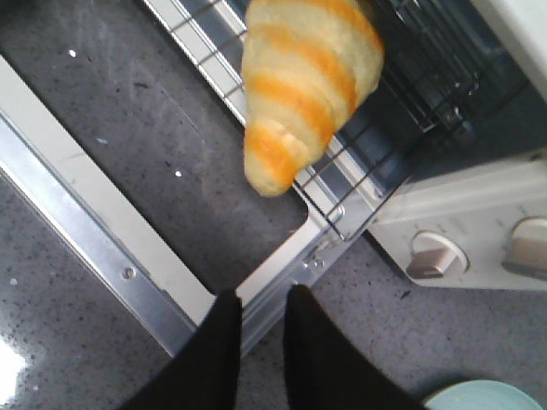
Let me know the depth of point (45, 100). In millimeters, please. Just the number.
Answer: 283
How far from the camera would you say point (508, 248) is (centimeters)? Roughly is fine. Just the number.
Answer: 24
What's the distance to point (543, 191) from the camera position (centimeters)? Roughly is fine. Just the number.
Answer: 21
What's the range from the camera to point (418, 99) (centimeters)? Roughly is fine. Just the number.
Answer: 35
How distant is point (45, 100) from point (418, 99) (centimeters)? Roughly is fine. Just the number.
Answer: 26
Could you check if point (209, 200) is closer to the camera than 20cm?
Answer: Nope.
